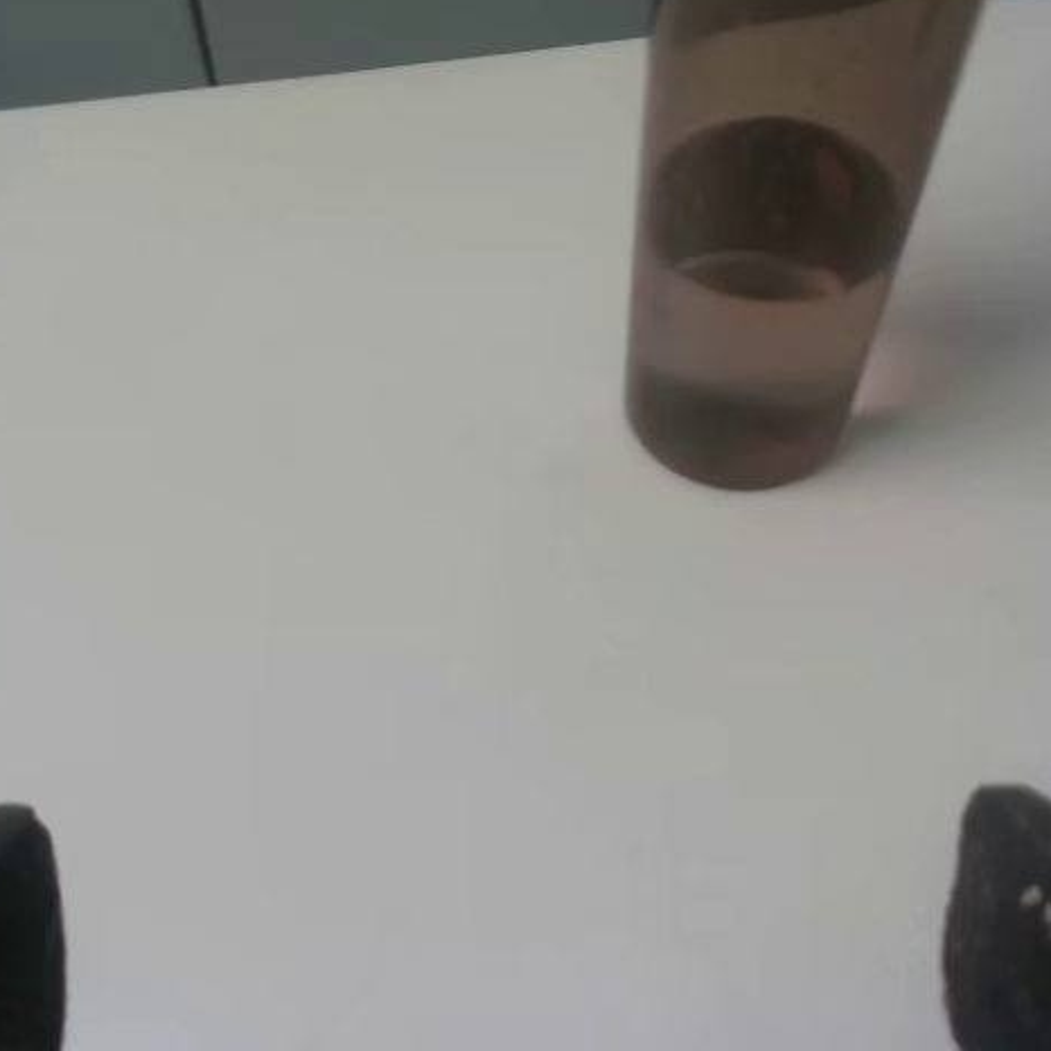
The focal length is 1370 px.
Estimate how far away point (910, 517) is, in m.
0.366
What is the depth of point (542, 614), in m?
0.353
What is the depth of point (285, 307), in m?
0.428
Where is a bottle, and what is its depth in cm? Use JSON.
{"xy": [804, 86], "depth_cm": 27.2}
